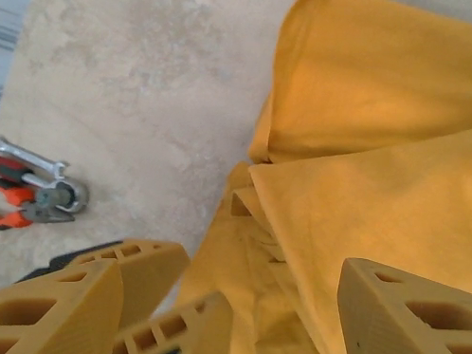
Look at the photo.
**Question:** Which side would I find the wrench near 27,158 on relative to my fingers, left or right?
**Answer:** left

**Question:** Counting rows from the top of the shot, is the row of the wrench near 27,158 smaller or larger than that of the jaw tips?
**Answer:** smaller

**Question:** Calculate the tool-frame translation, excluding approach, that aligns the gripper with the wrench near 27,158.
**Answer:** left: 8.4 in and down: 4.6 in

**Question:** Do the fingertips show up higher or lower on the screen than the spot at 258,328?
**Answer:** higher

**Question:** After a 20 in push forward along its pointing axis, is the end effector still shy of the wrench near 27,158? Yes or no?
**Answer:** no

